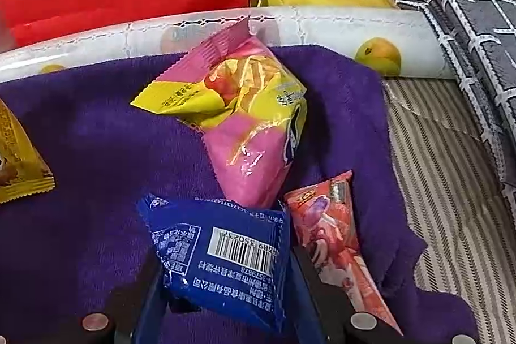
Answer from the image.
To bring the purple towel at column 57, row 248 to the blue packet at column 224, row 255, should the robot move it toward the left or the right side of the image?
Right
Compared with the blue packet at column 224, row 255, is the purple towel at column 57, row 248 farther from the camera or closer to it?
Farther
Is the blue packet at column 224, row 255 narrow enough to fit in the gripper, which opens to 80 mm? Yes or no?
Yes
